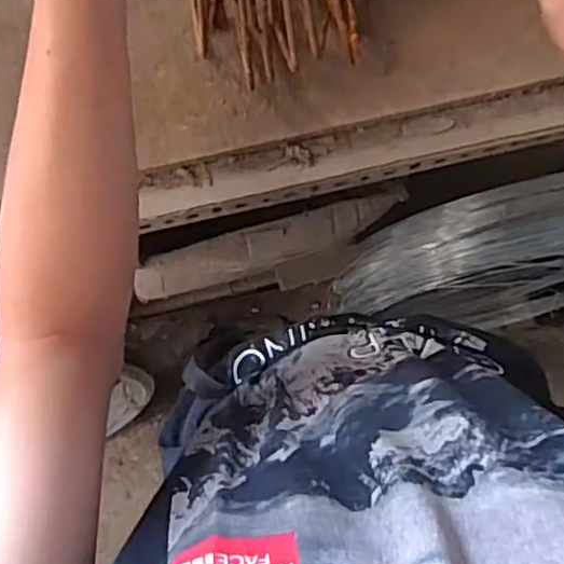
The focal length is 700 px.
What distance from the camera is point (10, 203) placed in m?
0.338

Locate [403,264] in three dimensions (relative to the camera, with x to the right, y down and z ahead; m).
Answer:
(0.131, -0.018, 0.768)

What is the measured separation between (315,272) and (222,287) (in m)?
0.172

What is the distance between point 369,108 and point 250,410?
224mm

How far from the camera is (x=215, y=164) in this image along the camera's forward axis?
0.506 meters

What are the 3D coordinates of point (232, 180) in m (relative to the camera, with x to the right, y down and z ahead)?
(-0.036, -0.073, 0.508)

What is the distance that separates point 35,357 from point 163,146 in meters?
0.216

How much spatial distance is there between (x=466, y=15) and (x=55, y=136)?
31.8 cm

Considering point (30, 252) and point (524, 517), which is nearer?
point (524, 517)

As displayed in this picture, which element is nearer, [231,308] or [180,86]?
[180,86]

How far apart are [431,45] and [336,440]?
297 millimetres

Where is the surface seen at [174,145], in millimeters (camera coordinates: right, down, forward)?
(-77, -97, 496)

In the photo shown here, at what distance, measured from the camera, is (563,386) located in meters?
1.494

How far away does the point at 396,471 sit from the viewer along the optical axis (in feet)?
1.026

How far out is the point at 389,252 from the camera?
2.596ft

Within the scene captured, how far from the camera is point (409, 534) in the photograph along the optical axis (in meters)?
0.272

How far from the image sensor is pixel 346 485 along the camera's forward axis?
31.7cm

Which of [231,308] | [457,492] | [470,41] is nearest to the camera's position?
[457,492]

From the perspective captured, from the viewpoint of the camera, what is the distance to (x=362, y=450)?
34.0 cm

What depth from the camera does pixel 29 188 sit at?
0.327m

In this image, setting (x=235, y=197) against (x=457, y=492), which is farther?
(x=235, y=197)

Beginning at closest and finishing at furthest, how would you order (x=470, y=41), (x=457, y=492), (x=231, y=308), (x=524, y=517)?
(x=524, y=517)
(x=457, y=492)
(x=470, y=41)
(x=231, y=308)

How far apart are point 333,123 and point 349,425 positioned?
0.230 meters
